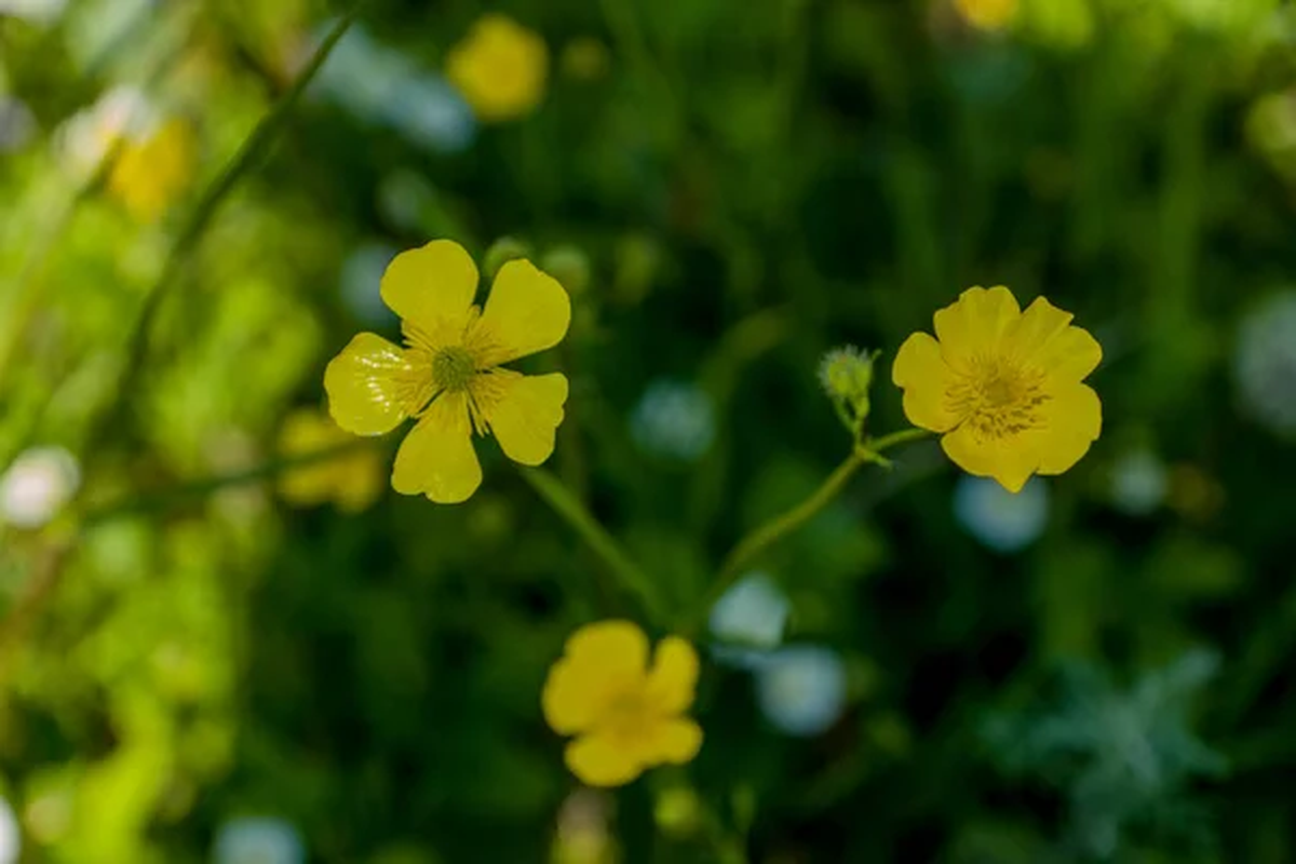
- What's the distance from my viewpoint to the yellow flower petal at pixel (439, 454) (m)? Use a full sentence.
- Seen from the camera, the yellow flower petal at pixel (439, 454) lies at a depth of 0.202 meters.
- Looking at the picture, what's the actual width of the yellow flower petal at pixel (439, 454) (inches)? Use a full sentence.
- To fit around the yellow flower petal at pixel (439, 454), the fingers should spread 0.4 inches.
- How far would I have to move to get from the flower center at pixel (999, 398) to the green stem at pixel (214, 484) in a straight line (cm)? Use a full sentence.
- Taking depth into account, the flower center at pixel (999, 398) and the green stem at pixel (214, 484) are 10.3 centimeters apart.
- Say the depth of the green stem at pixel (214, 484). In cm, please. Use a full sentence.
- The depth of the green stem at pixel (214, 484) is 25.4 centimeters.
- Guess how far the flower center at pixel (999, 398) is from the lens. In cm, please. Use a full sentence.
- The depth of the flower center at pixel (999, 398) is 20.0 centimeters.
